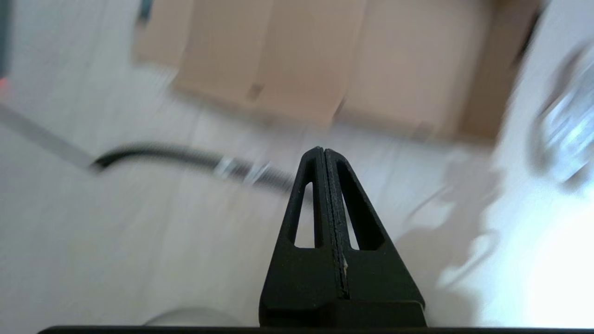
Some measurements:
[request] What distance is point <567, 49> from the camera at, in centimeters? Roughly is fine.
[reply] 67 cm
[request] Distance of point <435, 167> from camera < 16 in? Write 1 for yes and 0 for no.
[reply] 0
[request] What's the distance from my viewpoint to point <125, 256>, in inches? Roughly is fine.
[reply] 24 in
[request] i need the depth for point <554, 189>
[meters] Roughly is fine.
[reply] 0.71 m
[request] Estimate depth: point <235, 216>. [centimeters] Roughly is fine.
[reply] 63 cm
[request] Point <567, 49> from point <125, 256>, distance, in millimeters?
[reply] 1067 mm
